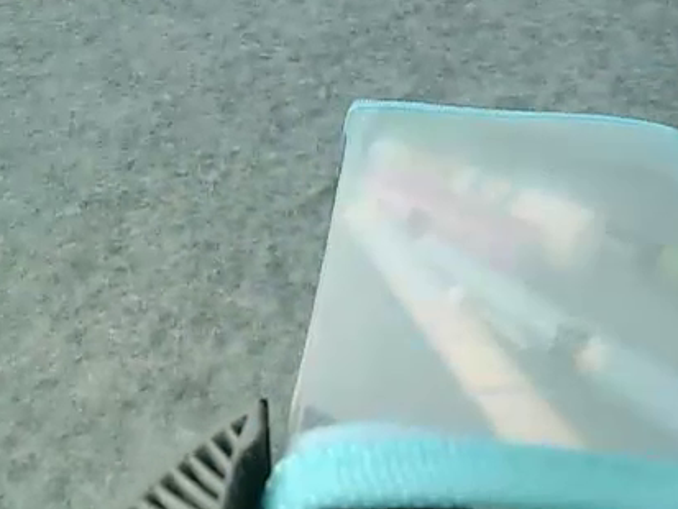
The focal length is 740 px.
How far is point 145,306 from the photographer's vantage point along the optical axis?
0.24 metres

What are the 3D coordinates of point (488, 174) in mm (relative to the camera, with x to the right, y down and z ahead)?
(48, -26, 241)

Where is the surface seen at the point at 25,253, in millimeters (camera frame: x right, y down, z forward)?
(-111, 0, 266)

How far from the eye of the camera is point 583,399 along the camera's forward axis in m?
0.19

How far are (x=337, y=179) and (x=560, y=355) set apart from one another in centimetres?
10.7

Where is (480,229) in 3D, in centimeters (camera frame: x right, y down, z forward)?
(4.3, -0.8, 22.6)

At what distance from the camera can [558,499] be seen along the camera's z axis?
102mm

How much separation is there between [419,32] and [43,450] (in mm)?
217

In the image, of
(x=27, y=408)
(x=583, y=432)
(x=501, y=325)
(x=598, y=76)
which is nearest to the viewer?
(x=583, y=432)

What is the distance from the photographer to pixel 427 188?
0.24 metres

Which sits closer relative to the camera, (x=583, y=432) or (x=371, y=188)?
(x=583, y=432)

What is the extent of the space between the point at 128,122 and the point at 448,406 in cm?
18.6

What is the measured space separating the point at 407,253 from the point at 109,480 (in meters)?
0.11

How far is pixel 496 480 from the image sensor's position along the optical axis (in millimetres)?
103

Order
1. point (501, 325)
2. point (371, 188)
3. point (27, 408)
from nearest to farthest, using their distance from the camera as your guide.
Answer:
point (501, 325), point (27, 408), point (371, 188)

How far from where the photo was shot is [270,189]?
26.9cm

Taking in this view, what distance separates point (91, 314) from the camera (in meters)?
0.24

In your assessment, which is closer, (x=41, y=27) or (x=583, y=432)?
(x=583, y=432)

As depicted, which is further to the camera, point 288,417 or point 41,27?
point 41,27

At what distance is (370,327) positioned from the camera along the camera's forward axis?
0.21 meters

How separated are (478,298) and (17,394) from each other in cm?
14.3

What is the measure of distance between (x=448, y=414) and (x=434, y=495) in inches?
3.69

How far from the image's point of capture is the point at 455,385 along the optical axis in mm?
194
